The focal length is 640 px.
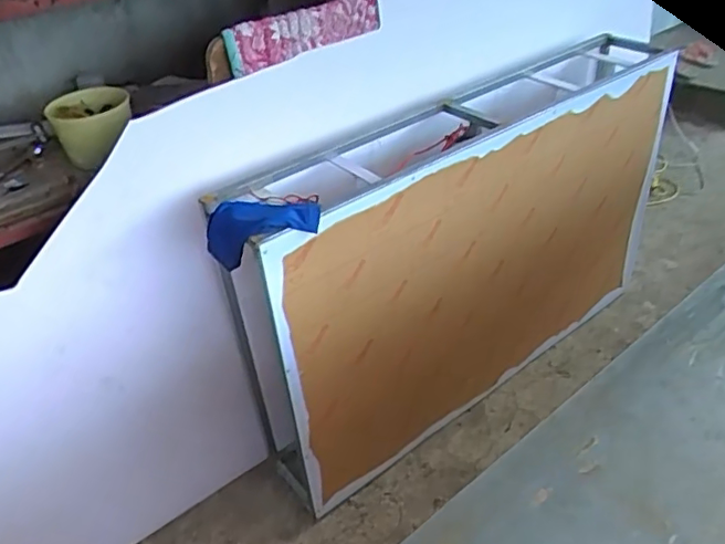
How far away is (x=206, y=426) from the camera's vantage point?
1.50 m

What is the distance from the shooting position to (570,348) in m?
1.89

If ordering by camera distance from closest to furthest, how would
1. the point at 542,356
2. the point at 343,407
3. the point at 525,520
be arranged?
the point at 525,520 → the point at 343,407 → the point at 542,356

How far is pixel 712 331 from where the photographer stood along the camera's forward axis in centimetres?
84.2

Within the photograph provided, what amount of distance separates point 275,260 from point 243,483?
0.78 metres

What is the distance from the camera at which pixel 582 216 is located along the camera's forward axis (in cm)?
167.8

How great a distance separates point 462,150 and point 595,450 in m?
0.72

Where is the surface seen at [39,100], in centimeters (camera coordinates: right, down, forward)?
(-72.1, -38.4, 143.2)

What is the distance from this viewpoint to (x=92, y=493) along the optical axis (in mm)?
1448

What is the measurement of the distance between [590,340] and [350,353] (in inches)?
37.32

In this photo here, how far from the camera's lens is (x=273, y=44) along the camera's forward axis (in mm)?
1237

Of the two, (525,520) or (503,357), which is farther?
(503,357)

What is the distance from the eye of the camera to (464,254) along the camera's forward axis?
1.41 meters

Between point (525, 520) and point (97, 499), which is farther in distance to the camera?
point (97, 499)

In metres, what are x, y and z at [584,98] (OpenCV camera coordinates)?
(0.516, -0.403, 1.495)

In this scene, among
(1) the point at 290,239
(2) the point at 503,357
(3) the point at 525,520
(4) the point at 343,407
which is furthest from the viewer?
(2) the point at 503,357

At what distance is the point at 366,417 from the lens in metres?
1.43

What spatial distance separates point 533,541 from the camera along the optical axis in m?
0.62

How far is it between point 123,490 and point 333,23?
1150mm

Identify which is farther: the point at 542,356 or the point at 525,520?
the point at 542,356

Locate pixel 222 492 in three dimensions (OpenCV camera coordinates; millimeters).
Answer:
(-337, 532, 1549)

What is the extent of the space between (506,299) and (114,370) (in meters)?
0.92

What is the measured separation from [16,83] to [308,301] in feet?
2.78
